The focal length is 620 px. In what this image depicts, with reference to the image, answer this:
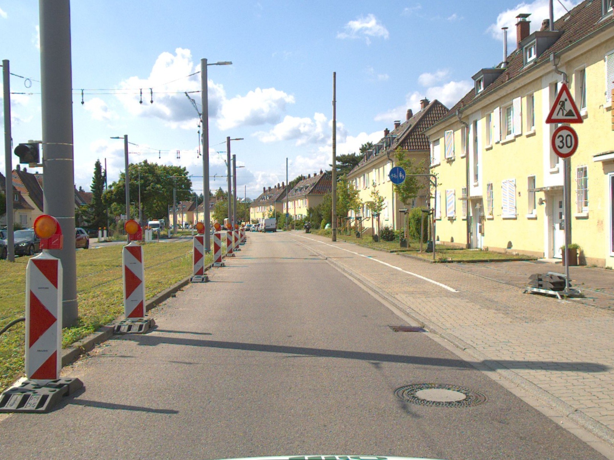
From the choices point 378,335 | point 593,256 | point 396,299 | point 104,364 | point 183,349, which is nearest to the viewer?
point 104,364

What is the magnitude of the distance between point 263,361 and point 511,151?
19923mm

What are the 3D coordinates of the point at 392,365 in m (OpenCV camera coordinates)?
(0.93, 1.41, 6.75)

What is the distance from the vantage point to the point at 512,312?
10.1m

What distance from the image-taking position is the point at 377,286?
47.4 ft

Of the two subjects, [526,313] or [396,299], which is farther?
[396,299]

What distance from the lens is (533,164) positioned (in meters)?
22.3

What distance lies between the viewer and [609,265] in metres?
17.4

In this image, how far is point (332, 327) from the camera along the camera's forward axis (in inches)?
362

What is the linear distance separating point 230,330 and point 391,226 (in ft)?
121

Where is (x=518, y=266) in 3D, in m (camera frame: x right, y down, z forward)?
(6.43, 1.06, 18.89)

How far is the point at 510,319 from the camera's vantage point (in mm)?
9513

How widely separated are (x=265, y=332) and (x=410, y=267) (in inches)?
453

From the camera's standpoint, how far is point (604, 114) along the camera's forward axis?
17570 mm

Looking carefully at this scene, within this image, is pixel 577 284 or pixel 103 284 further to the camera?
pixel 103 284

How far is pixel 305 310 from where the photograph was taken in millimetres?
10984

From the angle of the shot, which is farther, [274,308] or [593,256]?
[593,256]

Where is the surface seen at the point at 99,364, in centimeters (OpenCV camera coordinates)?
(-220, 136, 657)

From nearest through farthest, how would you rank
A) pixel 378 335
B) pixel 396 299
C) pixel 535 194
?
pixel 378 335 → pixel 396 299 → pixel 535 194

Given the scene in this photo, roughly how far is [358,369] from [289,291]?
292 inches

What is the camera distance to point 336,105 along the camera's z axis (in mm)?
46428

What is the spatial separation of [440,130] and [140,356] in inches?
1159

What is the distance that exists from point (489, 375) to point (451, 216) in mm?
26716
